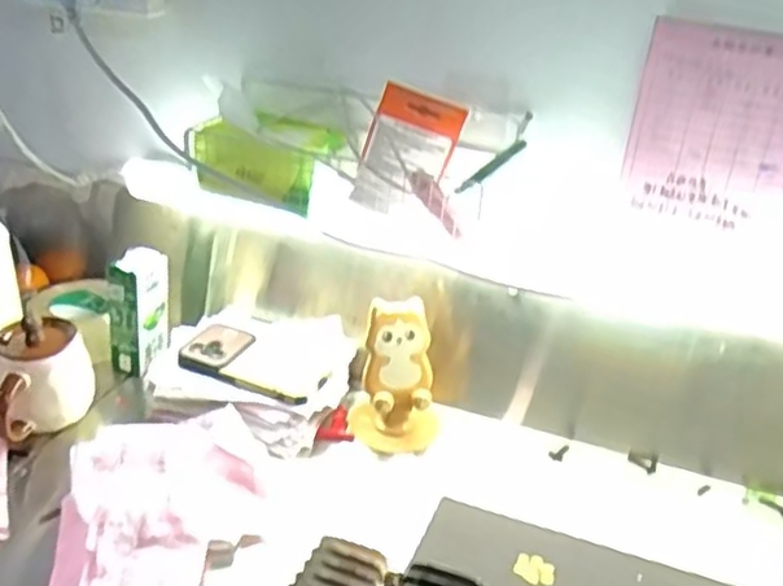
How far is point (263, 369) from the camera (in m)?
0.858
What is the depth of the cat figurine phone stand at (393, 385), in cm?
85.4
